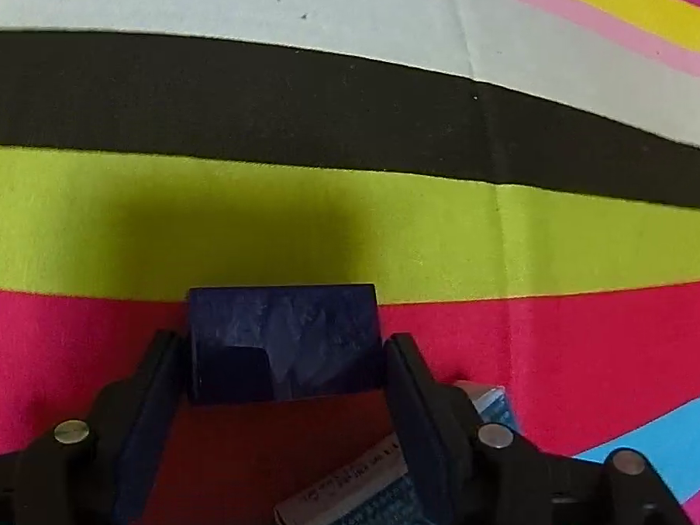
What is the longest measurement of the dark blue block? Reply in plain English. 4.6 cm, roughly.
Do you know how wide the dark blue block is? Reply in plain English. 2.7 cm or so.
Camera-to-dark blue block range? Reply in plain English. The camera is 10.9 cm from the dark blue block.
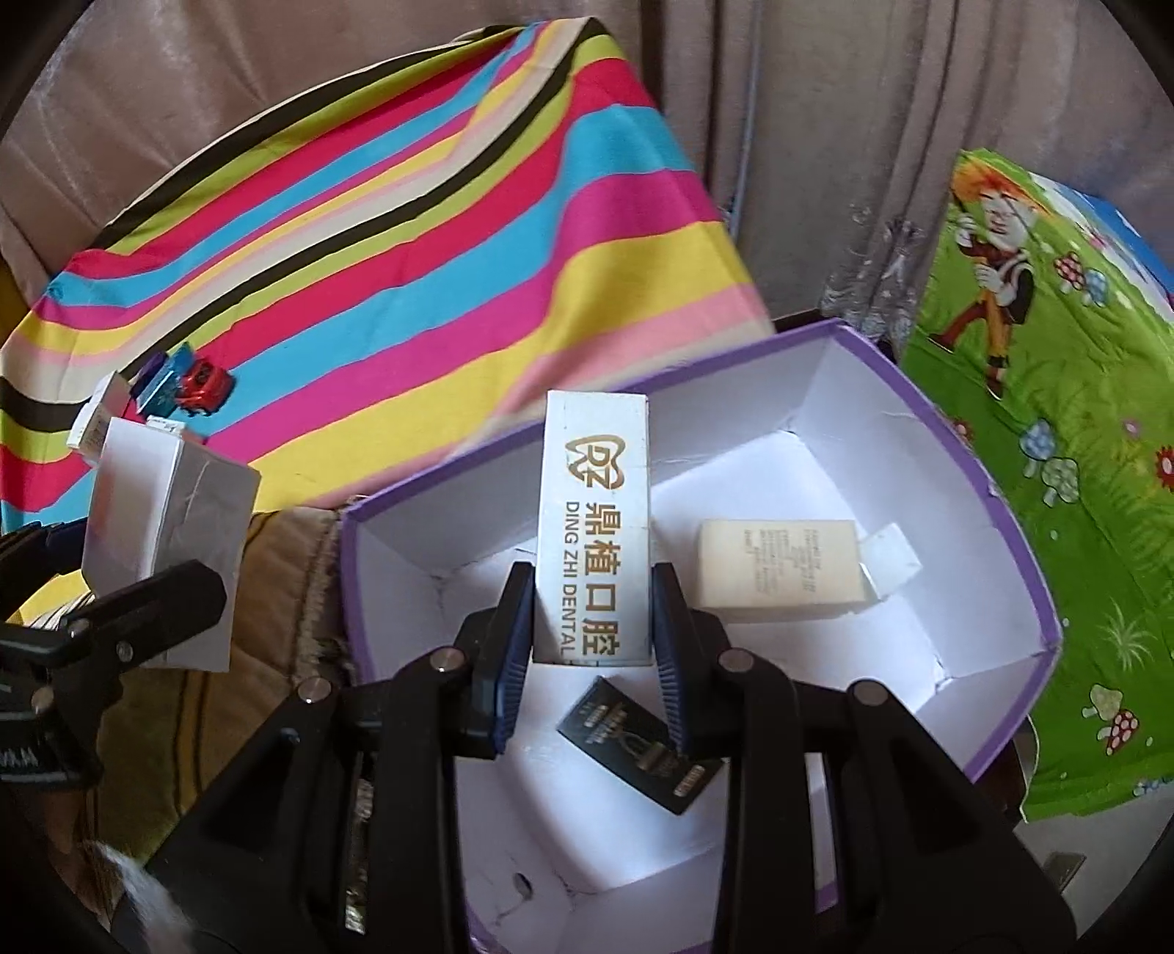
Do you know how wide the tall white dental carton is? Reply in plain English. 2.9 cm or so.
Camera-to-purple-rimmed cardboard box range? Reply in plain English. The camera is 17.8 cm from the purple-rimmed cardboard box.
